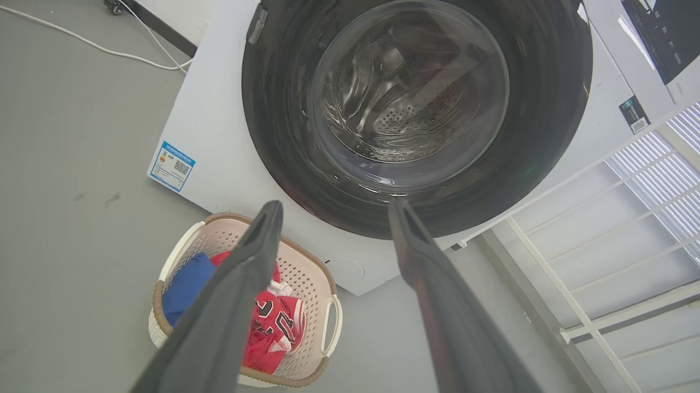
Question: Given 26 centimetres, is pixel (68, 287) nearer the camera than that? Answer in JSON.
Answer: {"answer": false}

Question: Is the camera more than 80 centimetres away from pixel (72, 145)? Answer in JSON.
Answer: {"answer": false}

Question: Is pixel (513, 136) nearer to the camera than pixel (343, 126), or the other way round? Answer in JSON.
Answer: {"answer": "pixel (513, 136)"}

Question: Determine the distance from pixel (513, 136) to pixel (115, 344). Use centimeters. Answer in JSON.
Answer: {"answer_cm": 70.3}

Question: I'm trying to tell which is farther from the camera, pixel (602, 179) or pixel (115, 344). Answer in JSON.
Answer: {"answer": "pixel (602, 179)"}

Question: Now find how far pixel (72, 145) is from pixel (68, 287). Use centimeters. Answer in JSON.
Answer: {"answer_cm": 31.3}

